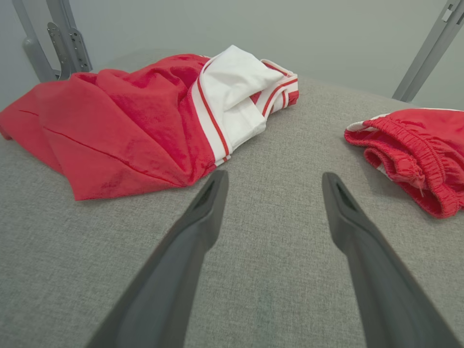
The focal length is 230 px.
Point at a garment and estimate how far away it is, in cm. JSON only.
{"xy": [134, 132], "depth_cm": 16.8}
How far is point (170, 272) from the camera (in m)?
0.064
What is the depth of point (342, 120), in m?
0.291
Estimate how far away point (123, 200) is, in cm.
17.0
